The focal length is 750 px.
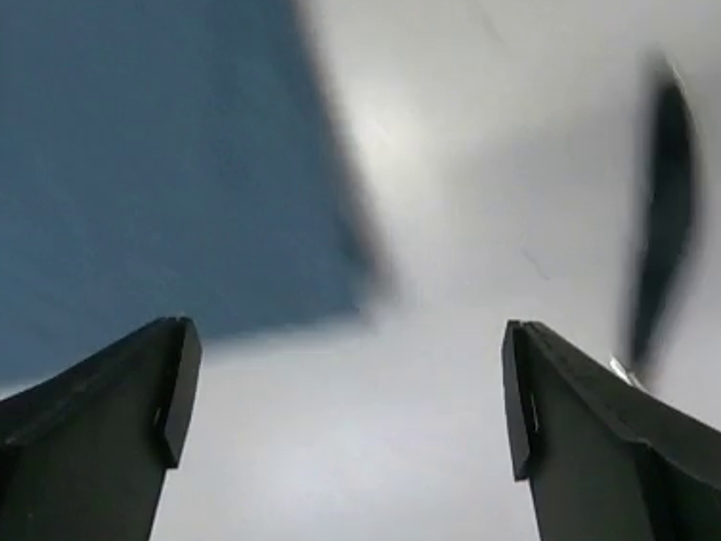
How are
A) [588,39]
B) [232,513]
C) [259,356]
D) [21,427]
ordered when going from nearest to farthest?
1. [21,427]
2. [588,39]
3. [259,356]
4. [232,513]

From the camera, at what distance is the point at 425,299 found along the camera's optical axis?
0.285 meters

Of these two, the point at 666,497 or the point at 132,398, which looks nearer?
the point at 666,497

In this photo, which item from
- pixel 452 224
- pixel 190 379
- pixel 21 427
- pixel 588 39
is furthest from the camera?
pixel 452 224

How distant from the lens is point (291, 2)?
0.263 m

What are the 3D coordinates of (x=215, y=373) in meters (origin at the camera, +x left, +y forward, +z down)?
(0.061, 0.318, 0.043)

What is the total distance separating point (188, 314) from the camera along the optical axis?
0.305 m

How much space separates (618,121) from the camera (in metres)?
0.249

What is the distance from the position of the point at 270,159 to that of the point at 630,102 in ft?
0.418

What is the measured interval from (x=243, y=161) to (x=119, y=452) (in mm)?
178

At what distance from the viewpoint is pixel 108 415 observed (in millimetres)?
110

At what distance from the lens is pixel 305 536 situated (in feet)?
1.091

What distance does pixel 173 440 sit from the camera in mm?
142

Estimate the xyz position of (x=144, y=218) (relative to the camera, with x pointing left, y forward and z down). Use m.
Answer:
(0.085, 0.298, -0.021)

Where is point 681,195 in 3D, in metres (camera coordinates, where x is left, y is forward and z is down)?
(-0.109, 0.251, -0.025)

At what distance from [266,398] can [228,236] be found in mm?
72

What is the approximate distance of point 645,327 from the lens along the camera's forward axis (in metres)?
0.268

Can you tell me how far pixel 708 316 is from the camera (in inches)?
10.28

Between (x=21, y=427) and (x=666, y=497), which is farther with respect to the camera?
(x=21, y=427)

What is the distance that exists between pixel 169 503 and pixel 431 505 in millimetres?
121

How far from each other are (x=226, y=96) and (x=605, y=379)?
0.662ft

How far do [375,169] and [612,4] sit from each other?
0.098 m

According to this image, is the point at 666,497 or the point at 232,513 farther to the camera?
the point at 232,513
